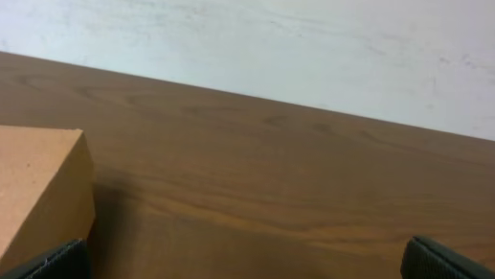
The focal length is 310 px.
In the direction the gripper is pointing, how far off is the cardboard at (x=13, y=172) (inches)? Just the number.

4.0

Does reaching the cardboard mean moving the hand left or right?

left

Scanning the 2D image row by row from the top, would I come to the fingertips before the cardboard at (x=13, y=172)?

no

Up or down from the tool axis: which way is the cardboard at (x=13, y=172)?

down

